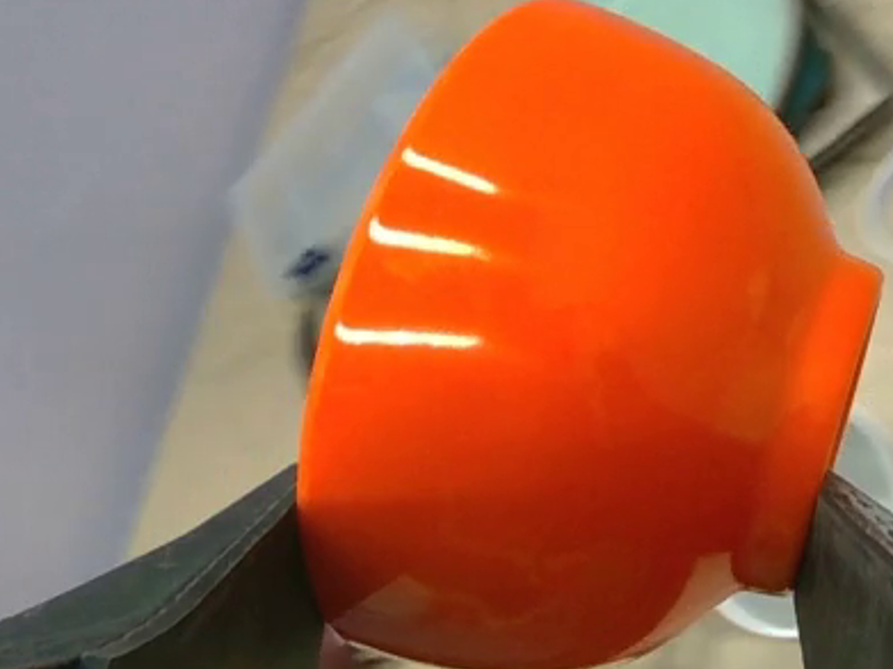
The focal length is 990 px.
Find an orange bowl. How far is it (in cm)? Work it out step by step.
Position in the image: (599, 329)
Opposite edges: (339, 281), (837, 441)
Apparent span = √((837 − 339)² + (441 − 281)²) = 523 px
Physical span ≈ 6.4 cm
Depth = focal length × physical span ÷ apparent span = 990 × 6.4 ÷ 523 = 12.1 cm
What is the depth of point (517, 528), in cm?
11.4
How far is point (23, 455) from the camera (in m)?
0.725
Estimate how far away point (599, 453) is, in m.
0.113
